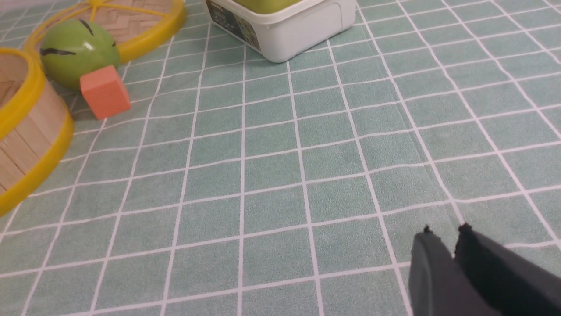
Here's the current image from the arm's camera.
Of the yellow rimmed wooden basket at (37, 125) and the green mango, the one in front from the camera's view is the yellow rimmed wooden basket.
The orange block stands 0.035 meters high.
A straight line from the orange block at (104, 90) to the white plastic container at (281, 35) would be 0.185 meters long.
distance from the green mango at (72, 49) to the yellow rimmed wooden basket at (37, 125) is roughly 0.098 meters
